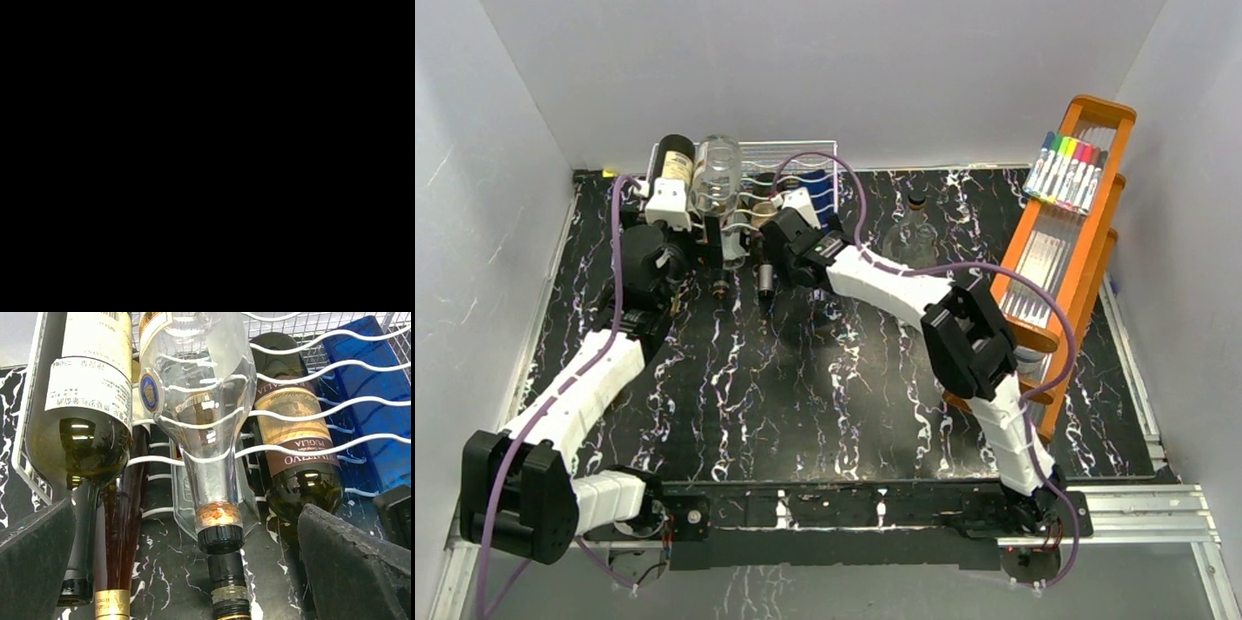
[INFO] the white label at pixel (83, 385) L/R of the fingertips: Left.
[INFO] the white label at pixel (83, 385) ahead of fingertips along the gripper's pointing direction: 0.125 m.
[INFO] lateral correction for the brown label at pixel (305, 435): Right.
